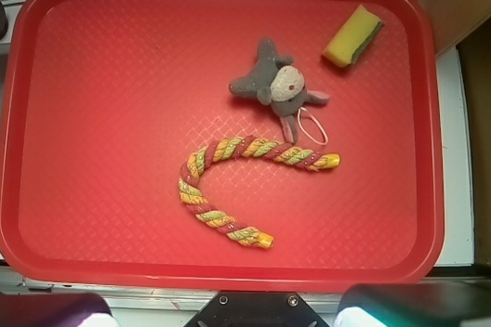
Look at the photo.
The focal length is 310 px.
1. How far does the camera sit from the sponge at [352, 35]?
The distance between the lens and the sponge at [352, 35] is 11.5 inches.
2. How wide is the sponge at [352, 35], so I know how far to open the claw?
A grasp on the sponge at [352, 35] requires a jaw opening of about 1.3 inches.
